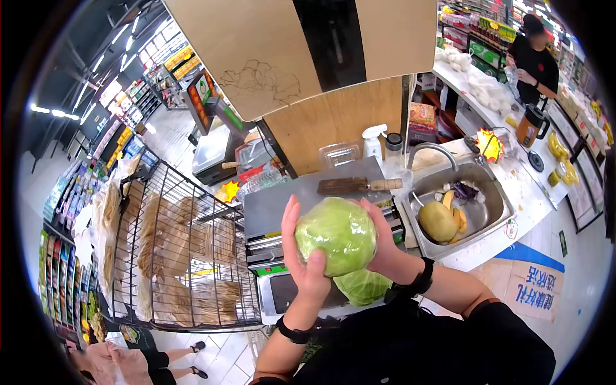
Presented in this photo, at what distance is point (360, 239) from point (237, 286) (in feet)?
2.716

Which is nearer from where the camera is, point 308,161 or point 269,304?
point 269,304

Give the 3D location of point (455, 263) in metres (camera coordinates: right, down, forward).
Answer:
(0.514, 0.258, 0.573)

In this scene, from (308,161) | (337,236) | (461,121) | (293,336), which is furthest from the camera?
(461,121)

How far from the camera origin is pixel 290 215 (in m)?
0.267

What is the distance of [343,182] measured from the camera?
0.620 m

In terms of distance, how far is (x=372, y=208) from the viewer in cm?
28.1

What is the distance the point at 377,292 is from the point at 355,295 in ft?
0.171

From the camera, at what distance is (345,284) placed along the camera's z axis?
1.370 feet

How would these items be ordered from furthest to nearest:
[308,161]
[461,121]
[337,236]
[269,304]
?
1. [461,121]
2. [308,161]
3. [269,304]
4. [337,236]

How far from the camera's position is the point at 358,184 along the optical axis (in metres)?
0.602

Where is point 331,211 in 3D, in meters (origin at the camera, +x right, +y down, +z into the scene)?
(0.018, 0.023, 0.262)

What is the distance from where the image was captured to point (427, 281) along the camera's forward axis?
28.1 cm

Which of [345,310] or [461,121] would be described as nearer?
[345,310]

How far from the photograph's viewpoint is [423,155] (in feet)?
2.734

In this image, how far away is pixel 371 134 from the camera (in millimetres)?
653

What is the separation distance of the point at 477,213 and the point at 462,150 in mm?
344

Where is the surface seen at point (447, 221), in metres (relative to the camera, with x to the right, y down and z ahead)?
(0.531, 0.111, 0.682)

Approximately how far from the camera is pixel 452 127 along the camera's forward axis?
5.060ft

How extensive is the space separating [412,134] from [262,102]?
4.666ft

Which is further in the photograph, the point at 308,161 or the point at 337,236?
the point at 308,161

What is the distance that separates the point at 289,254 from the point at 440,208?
0.719 m

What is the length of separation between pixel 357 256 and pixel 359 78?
0.358 metres
